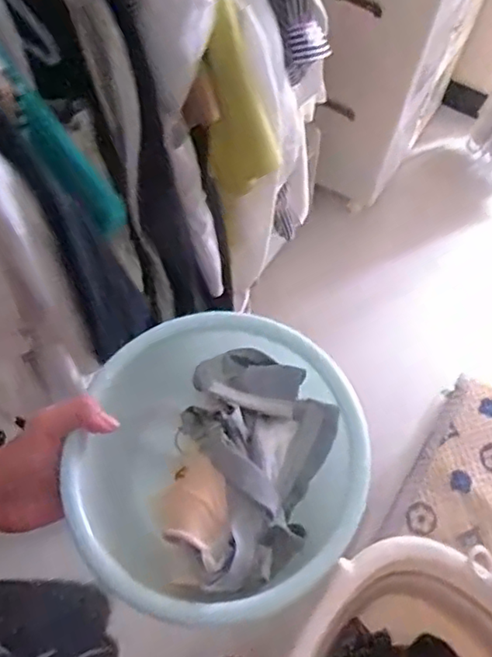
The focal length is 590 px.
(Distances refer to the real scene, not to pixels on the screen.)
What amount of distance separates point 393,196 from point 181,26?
1.61 m

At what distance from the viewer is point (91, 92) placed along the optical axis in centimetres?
58.6

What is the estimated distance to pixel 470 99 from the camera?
2279 millimetres

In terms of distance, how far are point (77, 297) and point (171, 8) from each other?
320 millimetres

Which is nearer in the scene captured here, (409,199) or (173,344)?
(173,344)

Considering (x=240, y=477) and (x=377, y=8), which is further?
(x=377, y=8)

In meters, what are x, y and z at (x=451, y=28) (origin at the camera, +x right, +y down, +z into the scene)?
(0.551, -0.805, 1.504)

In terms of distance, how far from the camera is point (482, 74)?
2143 mm

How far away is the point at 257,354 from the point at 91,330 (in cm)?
25.6

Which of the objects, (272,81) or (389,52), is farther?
(389,52)

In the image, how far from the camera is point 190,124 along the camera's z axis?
62.8cm

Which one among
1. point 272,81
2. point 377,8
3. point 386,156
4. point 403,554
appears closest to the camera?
point 403,554

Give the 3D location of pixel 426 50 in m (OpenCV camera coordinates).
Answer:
(0.454, -0.701, 1.420)

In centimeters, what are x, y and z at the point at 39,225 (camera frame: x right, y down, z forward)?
(-20.2, -10.2, 58.8)

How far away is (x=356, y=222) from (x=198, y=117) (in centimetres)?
149.7

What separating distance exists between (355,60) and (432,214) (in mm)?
690

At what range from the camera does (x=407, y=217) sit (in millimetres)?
2011

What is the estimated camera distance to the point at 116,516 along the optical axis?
481 millimetres

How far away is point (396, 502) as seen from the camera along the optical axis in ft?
3.73

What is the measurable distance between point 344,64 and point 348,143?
0.861 ft

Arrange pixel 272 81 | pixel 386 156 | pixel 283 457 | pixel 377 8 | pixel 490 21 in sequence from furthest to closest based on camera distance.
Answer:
pixel 490 21
pixel 386 156
pixel 377 8
pixel 272 81
pixel 283 457

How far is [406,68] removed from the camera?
4.802 feet

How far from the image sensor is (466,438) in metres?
1.14
